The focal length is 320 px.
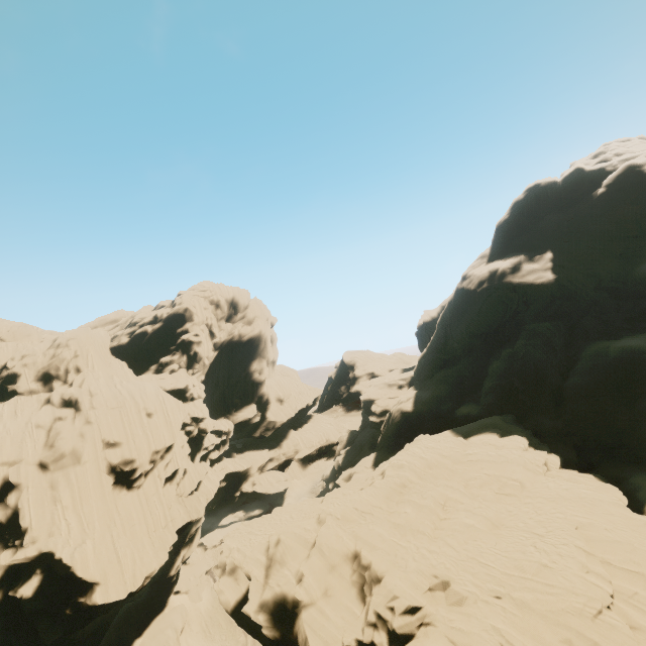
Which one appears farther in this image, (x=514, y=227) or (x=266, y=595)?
(x=514, y=227)

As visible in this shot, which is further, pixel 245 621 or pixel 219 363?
pixel 219 363

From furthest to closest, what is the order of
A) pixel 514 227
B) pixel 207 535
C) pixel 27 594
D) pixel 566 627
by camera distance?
pixel 207 535, pixel 514 227, pixel 27 594, pixel 566 627

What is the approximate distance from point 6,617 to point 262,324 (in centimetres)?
5320

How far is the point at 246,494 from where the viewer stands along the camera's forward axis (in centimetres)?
6712

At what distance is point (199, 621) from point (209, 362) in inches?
1532

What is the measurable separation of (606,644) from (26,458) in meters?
49.9

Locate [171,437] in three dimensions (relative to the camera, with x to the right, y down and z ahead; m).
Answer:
(-20.71, 15.62, 44.03)

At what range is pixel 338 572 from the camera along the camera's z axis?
75.6 ft

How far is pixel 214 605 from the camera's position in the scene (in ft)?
153

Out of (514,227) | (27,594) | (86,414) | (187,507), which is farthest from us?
(514,227)

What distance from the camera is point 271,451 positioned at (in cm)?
7562

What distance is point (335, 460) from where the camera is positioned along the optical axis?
2489 inches

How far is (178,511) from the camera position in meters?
41.8

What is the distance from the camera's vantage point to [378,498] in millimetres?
27953

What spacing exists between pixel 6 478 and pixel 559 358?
62.2m

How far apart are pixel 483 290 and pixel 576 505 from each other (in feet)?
93.1

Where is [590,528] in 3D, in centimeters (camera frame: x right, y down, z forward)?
(1665, 1276, 2006)

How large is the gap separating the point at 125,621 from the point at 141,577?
52.5ft

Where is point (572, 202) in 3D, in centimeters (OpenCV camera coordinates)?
(3553, -1715, 4594)

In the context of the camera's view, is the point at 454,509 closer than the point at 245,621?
Yes

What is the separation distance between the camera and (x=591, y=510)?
2111 cm

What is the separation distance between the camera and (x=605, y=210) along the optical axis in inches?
1642
